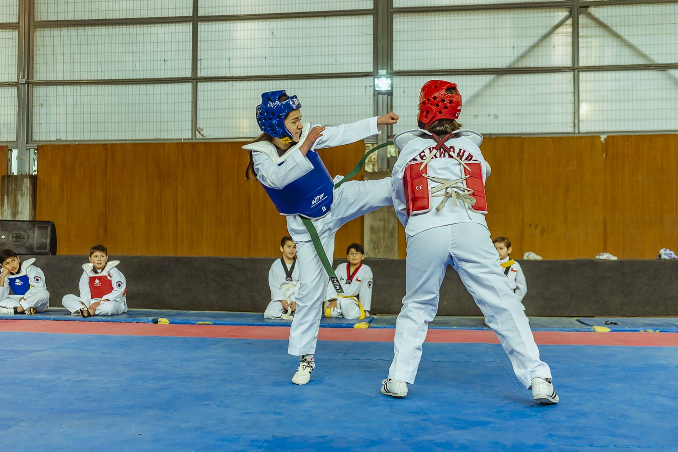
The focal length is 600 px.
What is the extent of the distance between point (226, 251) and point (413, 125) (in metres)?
3.58

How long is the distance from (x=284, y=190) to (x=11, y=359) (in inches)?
100

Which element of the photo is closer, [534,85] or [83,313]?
[83,313]

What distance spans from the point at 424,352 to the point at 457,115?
2180mm

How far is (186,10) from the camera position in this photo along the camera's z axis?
391 inches

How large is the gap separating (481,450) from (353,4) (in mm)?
8491

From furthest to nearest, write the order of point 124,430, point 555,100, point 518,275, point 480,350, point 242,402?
point 555,100, point 518,275, point 480,350, point 242,402, point 124,430

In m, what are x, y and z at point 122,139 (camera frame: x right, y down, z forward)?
(-3.63, -1.44, 10.02)

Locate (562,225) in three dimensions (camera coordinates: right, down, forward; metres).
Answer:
(3.33, 0.00, 8.90)

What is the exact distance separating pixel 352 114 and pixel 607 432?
7.50 m

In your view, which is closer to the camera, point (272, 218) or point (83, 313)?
point (83, 313)

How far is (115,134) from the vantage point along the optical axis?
396 inches

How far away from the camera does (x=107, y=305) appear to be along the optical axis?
758 cm

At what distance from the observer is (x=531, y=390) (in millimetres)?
3416

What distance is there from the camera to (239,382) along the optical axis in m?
3.64

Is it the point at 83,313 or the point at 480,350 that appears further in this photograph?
the point at 83,313

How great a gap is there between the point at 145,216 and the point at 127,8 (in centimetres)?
354

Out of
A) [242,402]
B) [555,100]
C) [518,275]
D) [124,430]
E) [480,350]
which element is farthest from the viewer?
[555,100]

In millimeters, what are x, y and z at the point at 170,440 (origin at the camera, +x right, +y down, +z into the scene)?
(-715, 908, 2529)

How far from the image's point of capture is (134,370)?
4.02 m

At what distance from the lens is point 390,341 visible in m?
5.54

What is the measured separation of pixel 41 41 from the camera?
10273 mm

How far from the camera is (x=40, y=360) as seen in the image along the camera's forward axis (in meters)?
4.41
